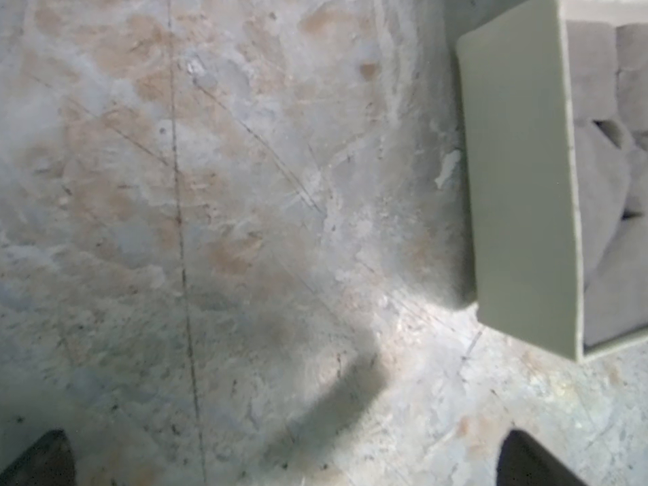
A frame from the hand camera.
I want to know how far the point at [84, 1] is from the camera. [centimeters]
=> 8.8 centimeters
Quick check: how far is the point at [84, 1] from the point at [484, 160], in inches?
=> 3.9 inches
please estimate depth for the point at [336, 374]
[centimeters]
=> 11.9 centimeters
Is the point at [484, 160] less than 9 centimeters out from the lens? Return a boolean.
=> false
